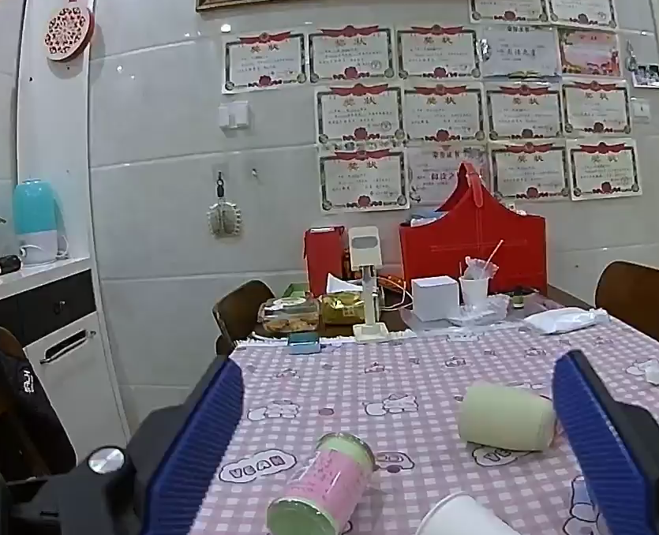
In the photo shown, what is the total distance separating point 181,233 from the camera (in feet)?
5.07

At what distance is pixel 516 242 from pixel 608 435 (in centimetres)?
126.4

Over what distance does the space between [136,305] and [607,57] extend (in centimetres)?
182.7

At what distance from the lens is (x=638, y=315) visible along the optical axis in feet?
3.24

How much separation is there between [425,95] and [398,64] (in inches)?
5.11

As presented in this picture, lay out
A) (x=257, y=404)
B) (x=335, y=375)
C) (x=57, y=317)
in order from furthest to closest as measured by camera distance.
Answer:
1. (x=57, y=317)
2. (x=335, y=375)
3. (x=257, y=404)

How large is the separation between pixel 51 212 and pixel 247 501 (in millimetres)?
1390

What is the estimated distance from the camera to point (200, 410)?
10.4 cm

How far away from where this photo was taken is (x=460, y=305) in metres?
1.11

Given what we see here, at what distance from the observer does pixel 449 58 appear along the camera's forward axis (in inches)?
54.96

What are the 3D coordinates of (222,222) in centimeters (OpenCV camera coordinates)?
(-34.4, -13.8, 152.9)

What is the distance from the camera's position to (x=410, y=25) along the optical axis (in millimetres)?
1389

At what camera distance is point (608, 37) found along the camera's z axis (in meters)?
1.33

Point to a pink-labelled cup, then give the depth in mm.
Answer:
(325, 495), 391 mm

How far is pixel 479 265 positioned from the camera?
3.633 ft

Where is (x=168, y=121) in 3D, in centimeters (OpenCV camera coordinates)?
(-54.0, -46.5, 149.3)

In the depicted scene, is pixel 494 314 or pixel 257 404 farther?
pixel 494 314

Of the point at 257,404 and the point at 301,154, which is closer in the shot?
the point at 257,404
